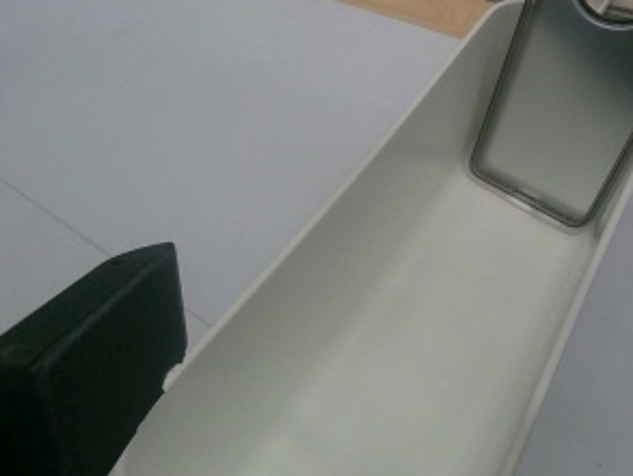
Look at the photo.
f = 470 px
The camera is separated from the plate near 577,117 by 23cm.
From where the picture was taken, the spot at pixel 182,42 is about 43cm away.
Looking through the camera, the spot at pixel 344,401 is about 23cm away.
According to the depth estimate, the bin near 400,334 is 24cm from the camera.
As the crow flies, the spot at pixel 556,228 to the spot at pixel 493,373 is 10cm.
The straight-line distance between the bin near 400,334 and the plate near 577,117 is 15cm.
